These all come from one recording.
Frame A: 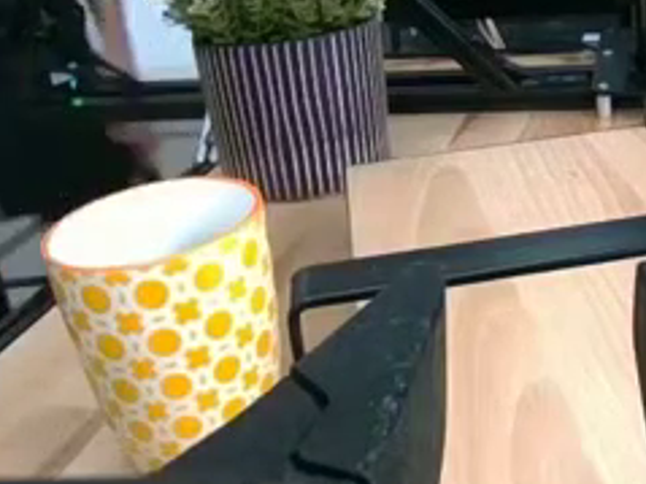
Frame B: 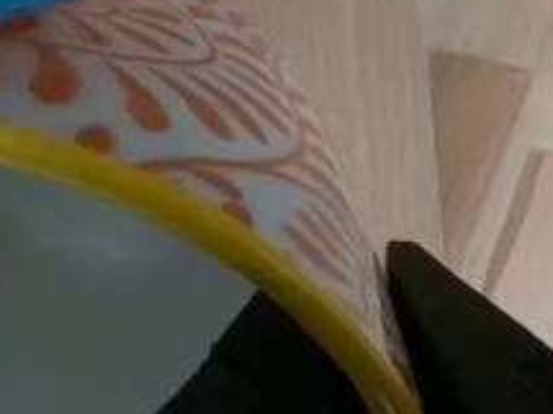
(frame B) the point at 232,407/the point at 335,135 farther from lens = The point at 335,135
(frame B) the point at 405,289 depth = 4in
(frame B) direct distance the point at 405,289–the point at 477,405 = 1in
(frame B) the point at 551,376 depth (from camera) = 3in
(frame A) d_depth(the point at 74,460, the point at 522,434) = 4in
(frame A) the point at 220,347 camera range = 14in
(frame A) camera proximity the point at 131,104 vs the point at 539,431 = The point at 539,431
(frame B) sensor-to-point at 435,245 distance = 7in
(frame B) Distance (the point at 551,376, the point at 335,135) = 4in
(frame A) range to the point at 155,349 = 14in
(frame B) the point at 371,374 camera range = 3in
